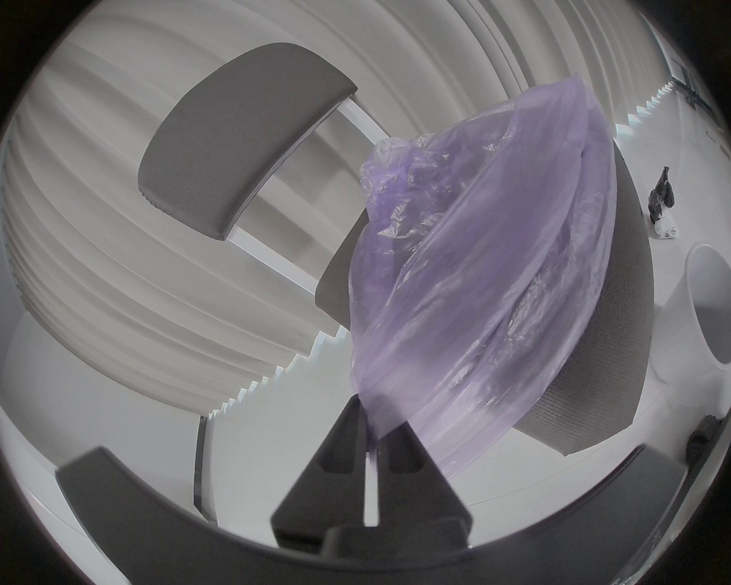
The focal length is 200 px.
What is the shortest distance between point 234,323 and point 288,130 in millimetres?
703

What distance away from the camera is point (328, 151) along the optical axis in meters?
0.43

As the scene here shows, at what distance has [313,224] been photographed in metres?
0.51

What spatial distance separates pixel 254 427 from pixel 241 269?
3.233 ft

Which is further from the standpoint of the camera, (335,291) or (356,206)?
(356,206)

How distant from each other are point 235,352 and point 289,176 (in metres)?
0.87

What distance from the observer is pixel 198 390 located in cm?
102.7

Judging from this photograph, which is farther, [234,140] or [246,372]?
[246,372]

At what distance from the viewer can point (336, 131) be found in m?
0.39

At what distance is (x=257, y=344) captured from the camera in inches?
33.39

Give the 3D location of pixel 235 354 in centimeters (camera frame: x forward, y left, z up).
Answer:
(87.0, 65.6, -30.9)

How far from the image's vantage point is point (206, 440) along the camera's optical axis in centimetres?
130.2

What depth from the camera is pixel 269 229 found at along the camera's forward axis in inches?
19.53

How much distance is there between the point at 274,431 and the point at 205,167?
3.670 ft

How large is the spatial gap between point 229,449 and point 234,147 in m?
1.73

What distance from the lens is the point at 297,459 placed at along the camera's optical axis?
2.200ft

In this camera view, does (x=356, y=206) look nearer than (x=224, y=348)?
Yes

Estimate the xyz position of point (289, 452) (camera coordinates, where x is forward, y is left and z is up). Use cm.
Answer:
(71.3, 33.8, -72.3)

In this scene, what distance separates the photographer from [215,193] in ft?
0.71

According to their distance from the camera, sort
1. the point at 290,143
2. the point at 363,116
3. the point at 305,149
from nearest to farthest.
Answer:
the point at 290,143 < the point at 363,116 < the point at 305,149

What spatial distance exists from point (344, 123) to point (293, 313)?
2.134 feet

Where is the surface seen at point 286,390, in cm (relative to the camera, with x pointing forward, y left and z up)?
(92.7, 40.4, -50.5)

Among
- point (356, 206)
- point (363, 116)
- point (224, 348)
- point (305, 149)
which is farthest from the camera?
point (224, 348)
